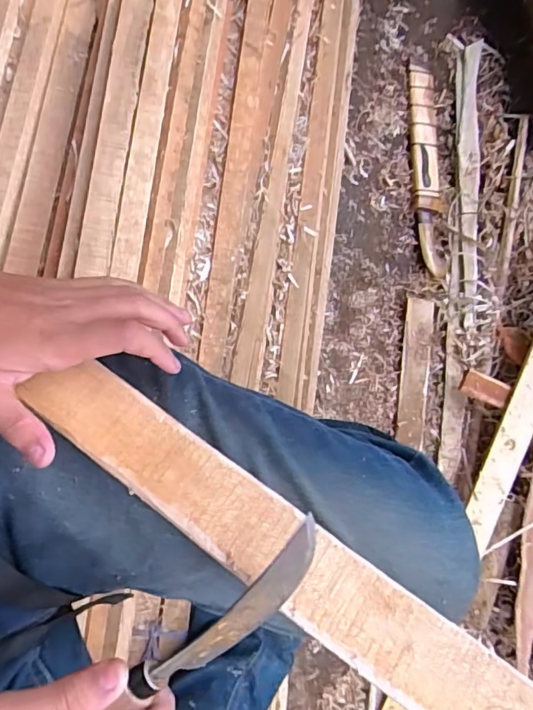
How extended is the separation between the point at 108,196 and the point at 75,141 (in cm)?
9.8

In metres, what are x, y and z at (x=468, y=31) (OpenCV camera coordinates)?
(0.451, -0.724, 1.152)

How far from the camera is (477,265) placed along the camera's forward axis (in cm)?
101.8

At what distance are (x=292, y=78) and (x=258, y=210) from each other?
8.03 inches

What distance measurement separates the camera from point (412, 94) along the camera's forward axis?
1.09m

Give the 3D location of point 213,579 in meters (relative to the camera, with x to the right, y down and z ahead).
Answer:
(-0.031, 0.130, 0.297)

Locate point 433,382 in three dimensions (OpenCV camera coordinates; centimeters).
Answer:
(32.6, 5.4, 100.5)

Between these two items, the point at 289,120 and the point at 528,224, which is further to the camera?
the point at 528,224

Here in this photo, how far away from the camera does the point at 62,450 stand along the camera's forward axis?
310 mm

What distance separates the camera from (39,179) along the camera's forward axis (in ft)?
1.93

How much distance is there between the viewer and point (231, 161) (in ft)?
2.28

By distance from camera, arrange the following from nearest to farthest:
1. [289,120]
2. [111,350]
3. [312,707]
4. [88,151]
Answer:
[111,350] → [88,151] → [289,120] → [312,707]

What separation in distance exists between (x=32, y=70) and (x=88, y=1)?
0.12m

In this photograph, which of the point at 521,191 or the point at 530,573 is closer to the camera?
the point at 530,573

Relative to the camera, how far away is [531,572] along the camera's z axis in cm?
85.1

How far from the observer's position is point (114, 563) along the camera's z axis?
318mm

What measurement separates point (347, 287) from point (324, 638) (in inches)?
31.34

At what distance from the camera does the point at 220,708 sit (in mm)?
532

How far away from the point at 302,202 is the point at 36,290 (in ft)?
1.82

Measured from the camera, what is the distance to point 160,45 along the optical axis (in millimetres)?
582

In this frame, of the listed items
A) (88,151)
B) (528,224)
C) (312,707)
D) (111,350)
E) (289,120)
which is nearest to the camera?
(111,350)

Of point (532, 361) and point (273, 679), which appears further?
point (532, 361)

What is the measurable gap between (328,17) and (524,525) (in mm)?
901
